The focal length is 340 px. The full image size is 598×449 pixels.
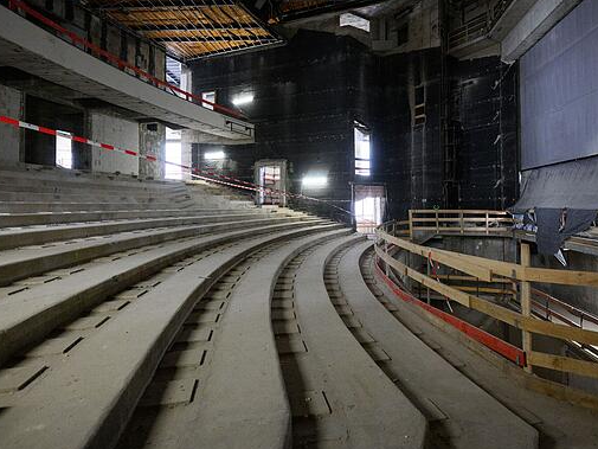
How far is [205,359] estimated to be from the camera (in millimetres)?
2584

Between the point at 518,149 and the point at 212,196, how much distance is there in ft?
37.5

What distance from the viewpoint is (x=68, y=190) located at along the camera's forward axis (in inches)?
297

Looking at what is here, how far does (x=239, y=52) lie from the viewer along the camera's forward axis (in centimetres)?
1652

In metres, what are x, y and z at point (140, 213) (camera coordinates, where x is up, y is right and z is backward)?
(0.27, -3.11, -7.42)

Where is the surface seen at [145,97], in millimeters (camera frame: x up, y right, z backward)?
(4046, -4685, -11157)

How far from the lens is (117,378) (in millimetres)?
1933

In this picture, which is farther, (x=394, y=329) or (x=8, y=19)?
(x=8, y=19)

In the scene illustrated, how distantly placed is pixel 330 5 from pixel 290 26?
259cm

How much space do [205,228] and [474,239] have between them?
9001 millimetres

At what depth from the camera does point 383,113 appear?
15670 millimetres

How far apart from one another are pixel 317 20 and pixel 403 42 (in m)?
4.15

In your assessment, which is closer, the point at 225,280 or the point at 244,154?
the point at 225,280

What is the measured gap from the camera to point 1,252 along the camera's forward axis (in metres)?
3.83

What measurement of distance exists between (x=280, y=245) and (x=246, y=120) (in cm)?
1033

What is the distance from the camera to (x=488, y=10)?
11749 millimetres

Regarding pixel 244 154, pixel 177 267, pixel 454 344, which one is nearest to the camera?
pixel 454 344

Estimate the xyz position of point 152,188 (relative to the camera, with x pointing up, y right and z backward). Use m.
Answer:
(1.12, -4.19, -10.69)

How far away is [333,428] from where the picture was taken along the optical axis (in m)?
1.98

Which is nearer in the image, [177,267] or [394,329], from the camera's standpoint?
[394,329]

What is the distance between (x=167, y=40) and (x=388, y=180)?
11.7m

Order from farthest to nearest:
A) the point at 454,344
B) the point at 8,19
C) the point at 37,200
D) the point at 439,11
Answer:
the point at 439,11 → the point at 8,19 → the point at 37,200 → the point at 454,344

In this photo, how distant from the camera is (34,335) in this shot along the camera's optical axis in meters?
2.42
